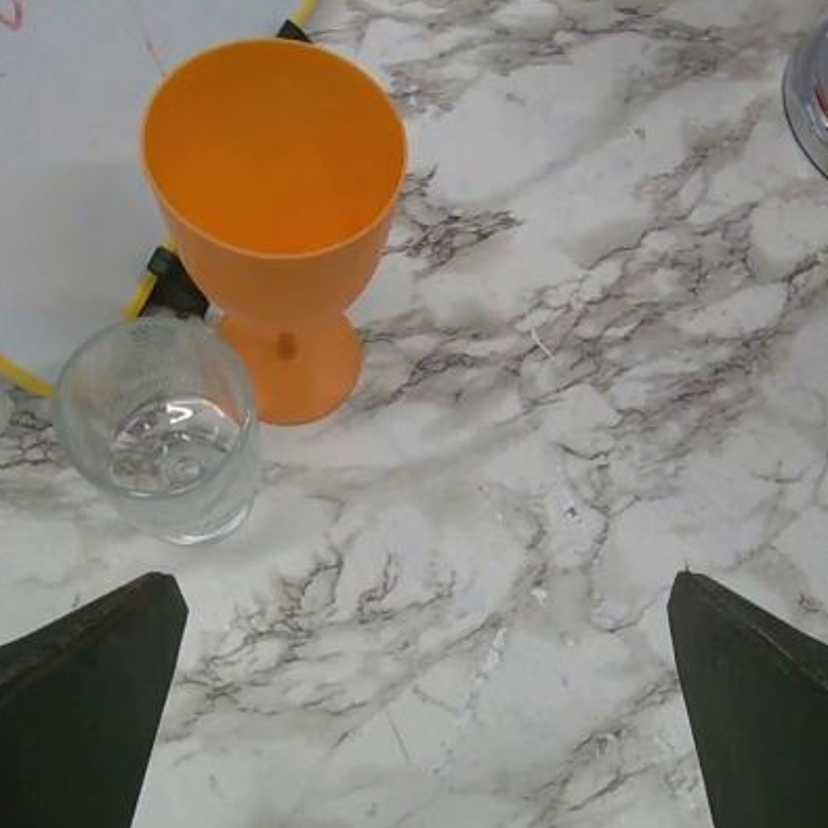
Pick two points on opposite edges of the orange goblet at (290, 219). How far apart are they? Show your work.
Physical size ~ 8.0 cm
Edges: (189, 270), (404, 163)
Apparent size = sqrt((404 - 189)**2 + (270 - 163)**2) = 240 px
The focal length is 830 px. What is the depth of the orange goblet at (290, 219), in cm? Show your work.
Distance from the camera = focal length * physical size / apparent size = 830 * 8.0 / 240 = 27.7 cm
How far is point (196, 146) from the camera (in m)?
0.288
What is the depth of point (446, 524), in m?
0.413
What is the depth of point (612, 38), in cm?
51.6
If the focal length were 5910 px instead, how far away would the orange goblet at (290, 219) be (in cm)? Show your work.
Distance from the camera = focal length * physical size / apparent size = 5910 * 8.0 / 240 = 197.0 cm
